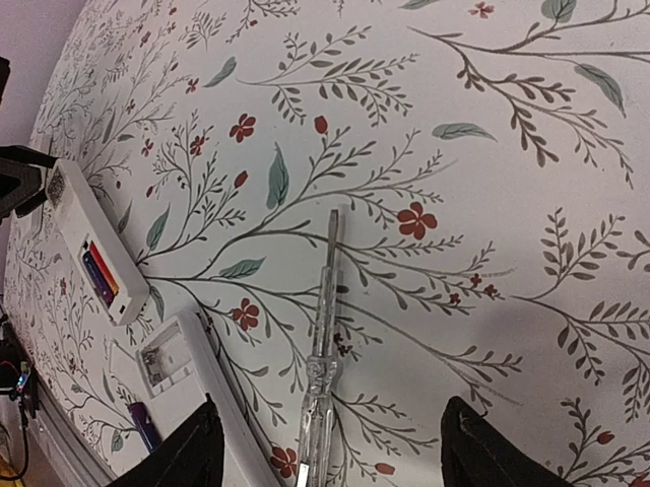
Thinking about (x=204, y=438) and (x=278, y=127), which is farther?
(x=278, y=127)

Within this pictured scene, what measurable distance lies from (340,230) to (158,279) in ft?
0.397

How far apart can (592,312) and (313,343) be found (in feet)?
0.352

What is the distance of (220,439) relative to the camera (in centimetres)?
9.1

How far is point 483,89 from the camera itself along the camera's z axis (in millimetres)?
118

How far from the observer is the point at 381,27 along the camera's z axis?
5.60 inches

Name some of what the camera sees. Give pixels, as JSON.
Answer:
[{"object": "clear screwdriver", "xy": [323, 356]}]

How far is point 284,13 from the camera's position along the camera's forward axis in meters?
0.173

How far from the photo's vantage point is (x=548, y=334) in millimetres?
99

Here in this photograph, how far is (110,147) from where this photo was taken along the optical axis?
0.248 m

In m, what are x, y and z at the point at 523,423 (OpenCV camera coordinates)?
(0.070, 0.064, 0.097)

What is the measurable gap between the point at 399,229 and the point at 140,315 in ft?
0.559

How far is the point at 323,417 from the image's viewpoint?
13.3 centimetres

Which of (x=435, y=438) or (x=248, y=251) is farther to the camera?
(x=248, y=251)

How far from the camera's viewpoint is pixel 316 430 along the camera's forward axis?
133 mm

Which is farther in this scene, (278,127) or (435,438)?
(278,127)

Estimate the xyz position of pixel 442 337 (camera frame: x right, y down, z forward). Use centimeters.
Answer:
(4.1, 3.4, 11.6)

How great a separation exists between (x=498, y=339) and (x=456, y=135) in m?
0.076
